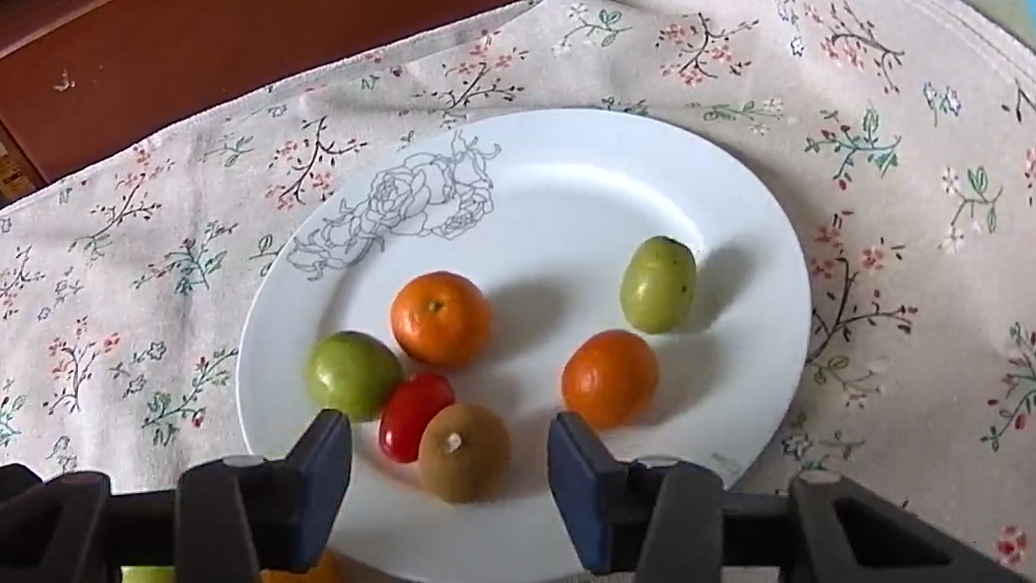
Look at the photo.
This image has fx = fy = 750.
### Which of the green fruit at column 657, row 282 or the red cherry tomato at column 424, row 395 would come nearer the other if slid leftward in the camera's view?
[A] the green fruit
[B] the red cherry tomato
[A]

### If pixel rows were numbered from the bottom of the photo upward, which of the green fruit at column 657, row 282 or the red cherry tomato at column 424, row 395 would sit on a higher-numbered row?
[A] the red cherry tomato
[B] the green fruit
[B]

